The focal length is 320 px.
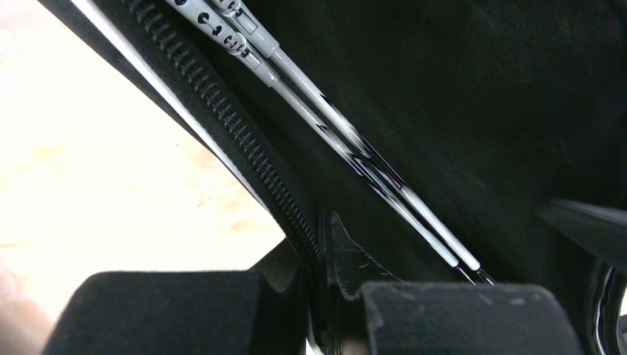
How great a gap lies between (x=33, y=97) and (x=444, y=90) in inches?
11.00

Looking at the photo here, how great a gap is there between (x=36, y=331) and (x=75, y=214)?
0.265 ft

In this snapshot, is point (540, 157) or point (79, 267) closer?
point (79, 267)

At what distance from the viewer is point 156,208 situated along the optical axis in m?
0.227

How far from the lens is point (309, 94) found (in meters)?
0.205

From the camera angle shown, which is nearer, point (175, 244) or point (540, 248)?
point (175, 244)

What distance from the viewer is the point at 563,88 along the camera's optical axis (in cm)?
23.8

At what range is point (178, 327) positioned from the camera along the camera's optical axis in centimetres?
3.5

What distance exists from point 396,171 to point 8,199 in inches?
10.27

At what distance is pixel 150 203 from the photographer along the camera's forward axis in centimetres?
22.6

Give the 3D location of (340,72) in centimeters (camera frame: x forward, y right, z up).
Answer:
(22.4, 1.5, 7.4)

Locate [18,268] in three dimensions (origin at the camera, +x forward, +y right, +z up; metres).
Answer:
(0.206, -0.196, -0.059)

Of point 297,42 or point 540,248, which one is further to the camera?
point 540,248

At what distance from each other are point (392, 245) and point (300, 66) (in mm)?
150

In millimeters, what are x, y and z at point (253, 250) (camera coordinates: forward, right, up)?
(248, -50, -56)

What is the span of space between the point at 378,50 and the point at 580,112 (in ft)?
0.535

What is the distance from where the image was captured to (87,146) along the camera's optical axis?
214 millimetres

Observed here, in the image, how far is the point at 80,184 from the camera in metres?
0.214

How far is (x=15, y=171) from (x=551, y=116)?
378 mm

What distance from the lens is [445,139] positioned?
9.59 inches

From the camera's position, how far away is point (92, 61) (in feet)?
0.696
